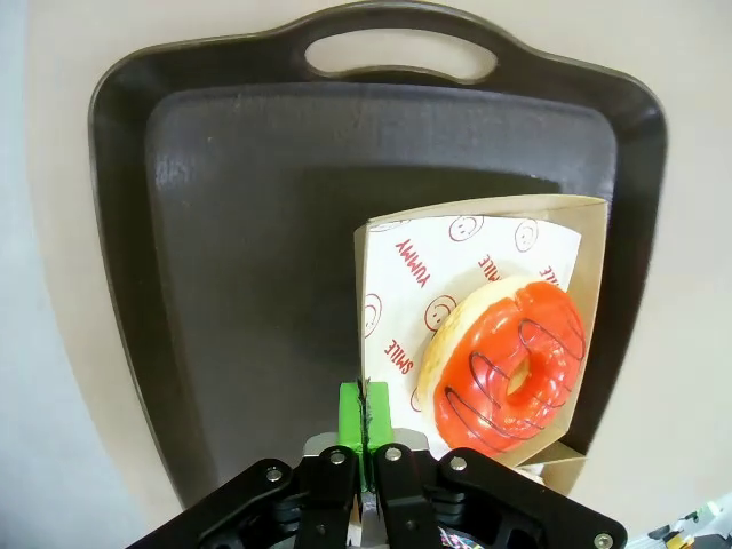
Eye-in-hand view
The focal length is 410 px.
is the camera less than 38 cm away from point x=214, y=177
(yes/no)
Yes.
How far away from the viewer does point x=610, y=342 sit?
Point x=610, y=342 sits about 22 cm away.
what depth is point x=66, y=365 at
22 cm or so.
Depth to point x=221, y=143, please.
It's 18 cm away.
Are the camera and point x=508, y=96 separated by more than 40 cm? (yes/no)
No.
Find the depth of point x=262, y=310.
Its depth is about 21 cm.
